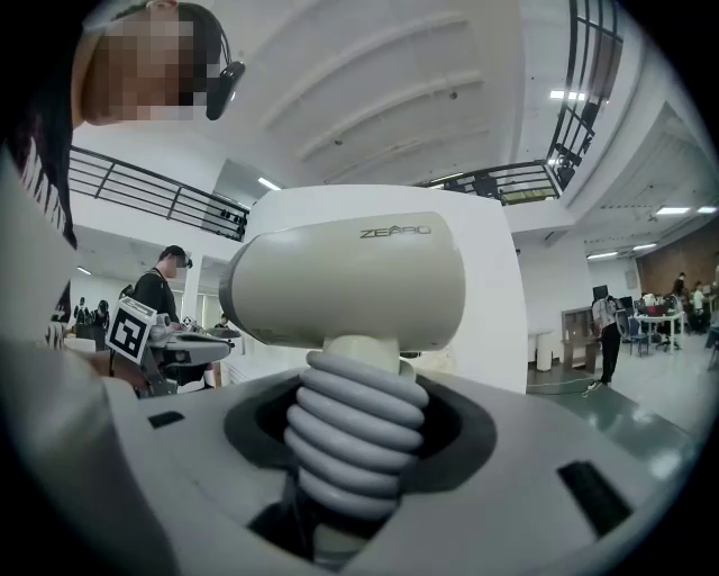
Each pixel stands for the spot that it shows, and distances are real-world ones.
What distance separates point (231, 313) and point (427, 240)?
0.123 meters

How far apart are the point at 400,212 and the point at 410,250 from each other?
142.1 centimetres

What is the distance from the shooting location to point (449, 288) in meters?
0.072

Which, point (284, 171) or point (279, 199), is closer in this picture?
point (279, 199)

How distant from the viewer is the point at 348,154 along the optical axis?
414.5cm

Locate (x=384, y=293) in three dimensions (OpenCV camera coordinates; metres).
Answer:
(0.011, 0.003, 0.074)

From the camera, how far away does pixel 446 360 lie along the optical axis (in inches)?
38.86

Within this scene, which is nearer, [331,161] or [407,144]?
[407,144]

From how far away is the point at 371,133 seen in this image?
3502mm

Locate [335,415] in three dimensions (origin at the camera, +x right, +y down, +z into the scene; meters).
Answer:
(-0.010, 0.054, 0.060)

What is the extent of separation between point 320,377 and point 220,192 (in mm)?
5759

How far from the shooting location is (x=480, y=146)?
131.95 inches

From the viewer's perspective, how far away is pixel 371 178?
482.1 centimetres

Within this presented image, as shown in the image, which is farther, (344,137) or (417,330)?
(344,137)

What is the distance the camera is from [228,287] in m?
0.091

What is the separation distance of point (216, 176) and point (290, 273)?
4.672 m

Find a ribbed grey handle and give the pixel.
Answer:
(352, 433)

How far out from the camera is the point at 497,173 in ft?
7.485
